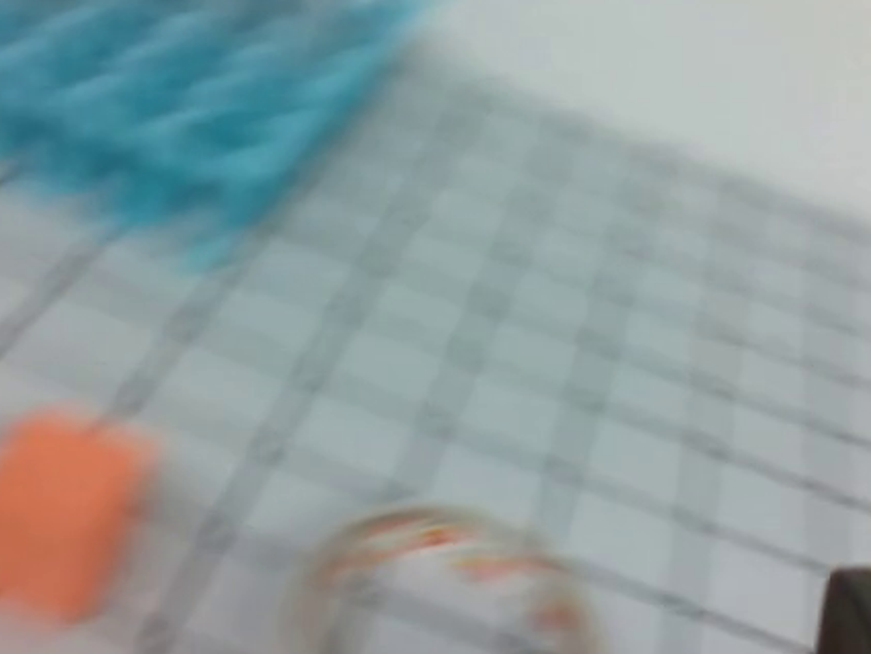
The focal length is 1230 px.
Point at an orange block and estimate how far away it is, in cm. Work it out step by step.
Pixel: (48, 509)
Edge pixels: (18, 602), (78, 420)
Size in the image = sqrt((78 - 18)**2 + (602 - 420)**2) = 192 px
Real size ~ 5.2 cm
Distance from the camera = focal length * real size / size in the image = 1230 * 5.2 / 192 = 33.3 cm
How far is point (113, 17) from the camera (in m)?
0.523
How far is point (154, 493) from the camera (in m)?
0.388
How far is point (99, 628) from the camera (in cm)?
34.5
